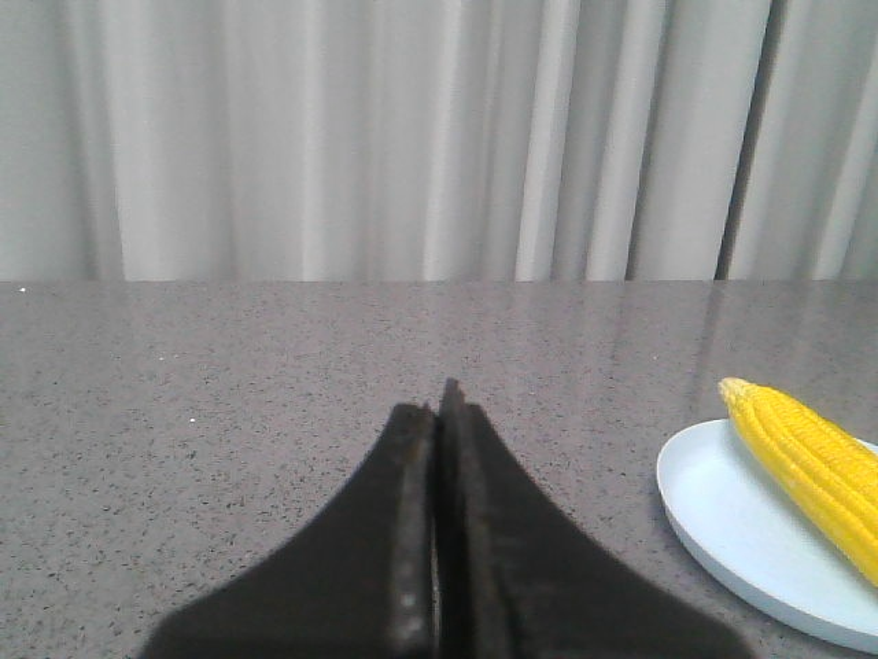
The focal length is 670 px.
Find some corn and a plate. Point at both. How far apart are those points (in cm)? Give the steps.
Corn: pixel (827, 472), depth ≈ 37.0 cm
Plate: pixel (733, 518), depth ≈ 38.9 cm
Gap in the image plane ≈ 5.3 cm
Depth gap = 38.9 - 37.0 = 1.9 cm
Total distance = √(gap in the image plane² + depth gap²) = √(5.3² + 1.9²) = 5.6 cm
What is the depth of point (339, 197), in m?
0.713
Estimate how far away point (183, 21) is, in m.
0.636
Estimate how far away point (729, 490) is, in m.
0.412
